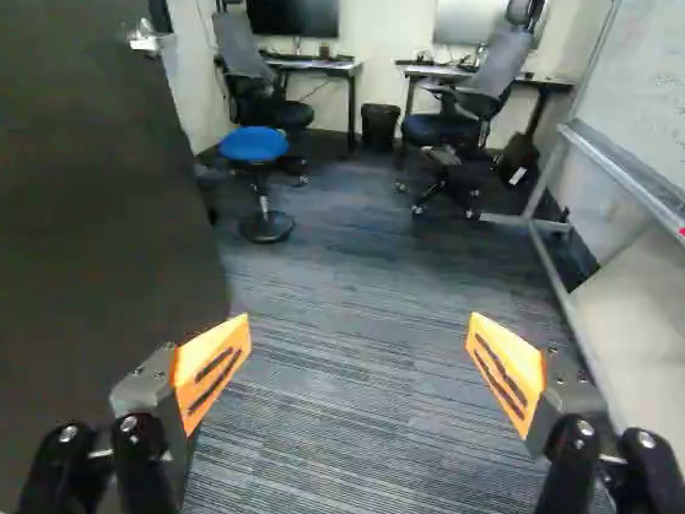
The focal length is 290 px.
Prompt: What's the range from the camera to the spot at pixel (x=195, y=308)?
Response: Around 0.990m

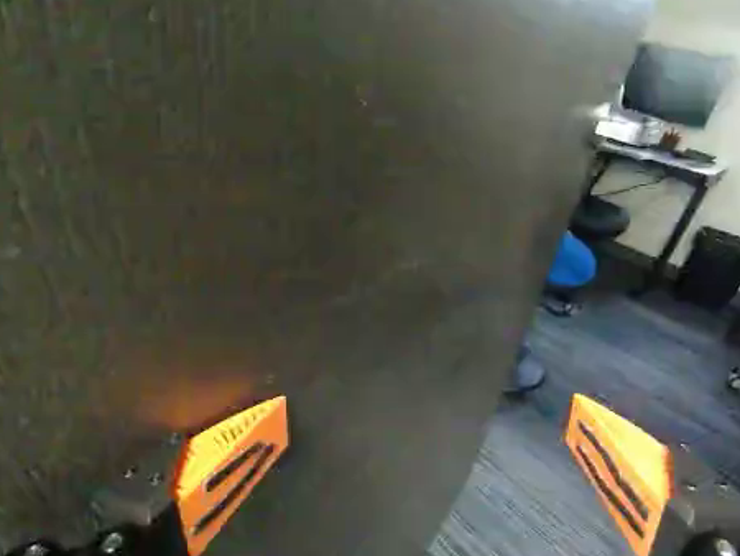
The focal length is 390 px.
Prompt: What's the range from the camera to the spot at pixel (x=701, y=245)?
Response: Around 2.187m

